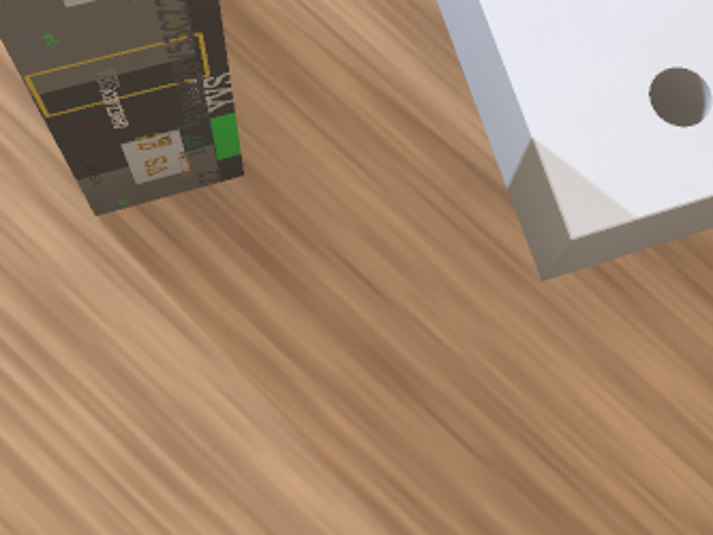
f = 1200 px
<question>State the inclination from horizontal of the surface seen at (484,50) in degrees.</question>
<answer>90</answer>
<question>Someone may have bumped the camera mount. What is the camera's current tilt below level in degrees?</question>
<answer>74</answer>
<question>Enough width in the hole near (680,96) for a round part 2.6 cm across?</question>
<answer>no</answer>
